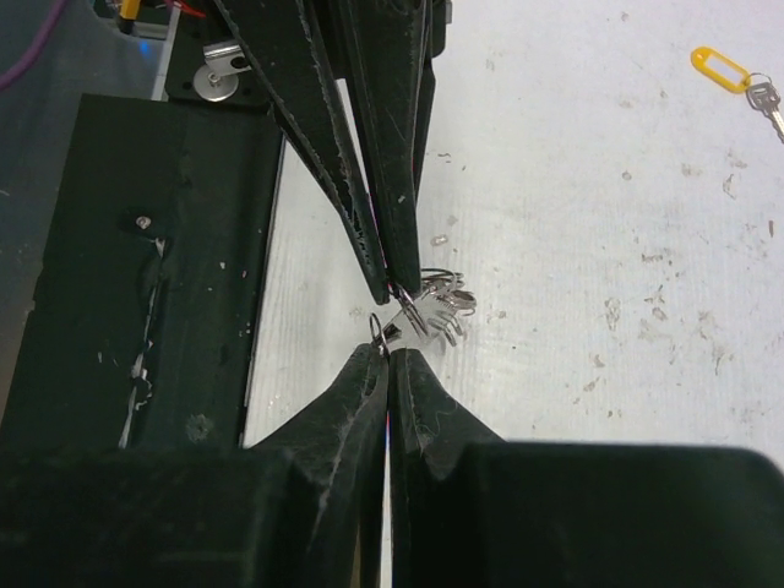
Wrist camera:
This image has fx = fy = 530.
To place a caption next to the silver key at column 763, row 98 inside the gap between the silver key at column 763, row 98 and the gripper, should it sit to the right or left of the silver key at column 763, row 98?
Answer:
left
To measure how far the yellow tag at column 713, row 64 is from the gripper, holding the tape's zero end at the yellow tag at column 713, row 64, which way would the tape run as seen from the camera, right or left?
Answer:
left
